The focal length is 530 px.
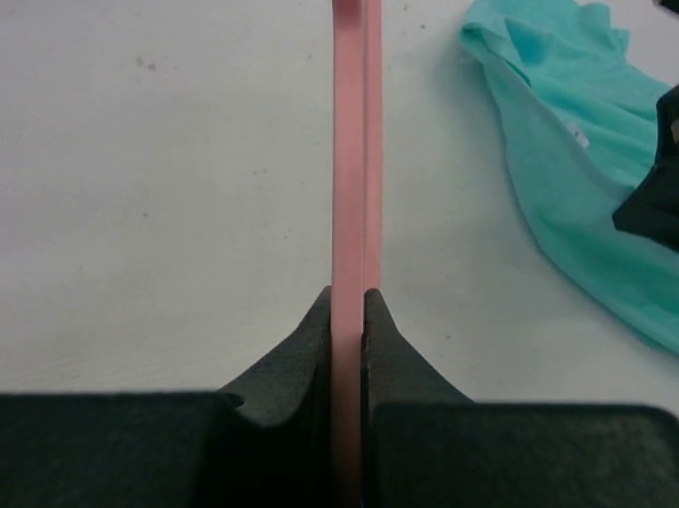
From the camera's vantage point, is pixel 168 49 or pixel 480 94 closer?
pixel 168 49

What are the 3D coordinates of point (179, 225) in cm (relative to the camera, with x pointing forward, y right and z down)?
(39.4, -11.6, -2.1)

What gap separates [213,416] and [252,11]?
19.95 inches

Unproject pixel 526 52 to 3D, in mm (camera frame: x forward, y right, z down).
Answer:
(511, 188, -203)

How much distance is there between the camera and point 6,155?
0.39 metres

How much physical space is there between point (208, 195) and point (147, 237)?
0.177ft

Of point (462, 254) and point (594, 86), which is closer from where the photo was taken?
point (462, 254)

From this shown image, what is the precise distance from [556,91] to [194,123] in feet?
1.11

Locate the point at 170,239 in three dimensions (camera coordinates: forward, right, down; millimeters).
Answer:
(389, -121, -11)

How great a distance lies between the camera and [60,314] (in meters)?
0.36

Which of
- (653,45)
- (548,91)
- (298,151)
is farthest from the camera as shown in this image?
(653,45)

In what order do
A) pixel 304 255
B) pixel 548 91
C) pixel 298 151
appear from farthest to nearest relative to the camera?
pixel 548 91 → pixel 298 151 → pixel 304 255

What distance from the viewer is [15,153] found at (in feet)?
1.28

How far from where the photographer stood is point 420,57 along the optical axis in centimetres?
50.4

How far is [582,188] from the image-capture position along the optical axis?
406 millimetres

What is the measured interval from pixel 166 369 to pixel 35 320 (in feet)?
0.29

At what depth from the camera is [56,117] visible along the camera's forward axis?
0.41m

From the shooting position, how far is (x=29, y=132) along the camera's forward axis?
0.40m

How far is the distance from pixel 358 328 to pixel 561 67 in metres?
0.52

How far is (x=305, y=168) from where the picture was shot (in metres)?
0.43

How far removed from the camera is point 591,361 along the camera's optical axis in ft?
1.38

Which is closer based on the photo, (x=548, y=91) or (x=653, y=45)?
(x=548, y=91)

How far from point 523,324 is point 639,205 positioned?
0.466 feet
